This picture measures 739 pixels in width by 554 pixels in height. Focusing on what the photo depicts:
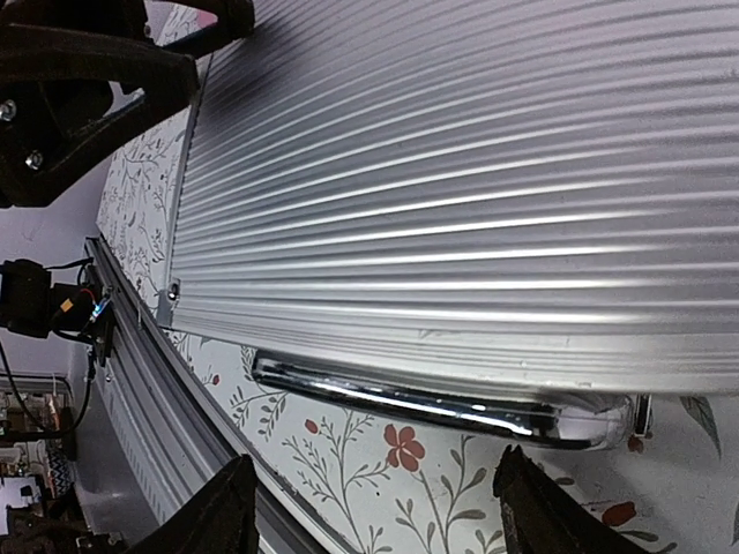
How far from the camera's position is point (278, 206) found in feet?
0.319

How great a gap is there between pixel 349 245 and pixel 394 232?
0.011m

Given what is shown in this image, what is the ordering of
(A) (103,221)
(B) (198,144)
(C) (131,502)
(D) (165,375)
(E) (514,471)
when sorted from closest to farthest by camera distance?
(E) (514,471), (B) (198,144), (D) (165,375), (C) (131,502), (A) (103,221)

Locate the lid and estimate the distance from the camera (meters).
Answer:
(462, 173), 0.066 meters

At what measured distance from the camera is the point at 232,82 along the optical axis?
0.128 metres

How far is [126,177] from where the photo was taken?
429 mm

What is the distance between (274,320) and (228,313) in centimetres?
2.2

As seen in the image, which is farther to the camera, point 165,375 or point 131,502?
point 131,502

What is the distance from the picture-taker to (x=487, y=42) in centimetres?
6.5

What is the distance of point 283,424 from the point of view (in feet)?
0.584

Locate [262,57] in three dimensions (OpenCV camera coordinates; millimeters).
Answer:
(-37, -74, 117)

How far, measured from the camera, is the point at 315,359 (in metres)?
0.083

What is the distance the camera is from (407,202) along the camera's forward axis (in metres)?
0.073

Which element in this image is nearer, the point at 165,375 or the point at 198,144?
the point at 198,144

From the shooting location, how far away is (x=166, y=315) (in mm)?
133

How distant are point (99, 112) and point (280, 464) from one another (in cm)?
18.6

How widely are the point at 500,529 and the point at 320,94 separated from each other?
0.143 m

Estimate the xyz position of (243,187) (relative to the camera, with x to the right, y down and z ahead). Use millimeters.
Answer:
(-38, -26, 110)
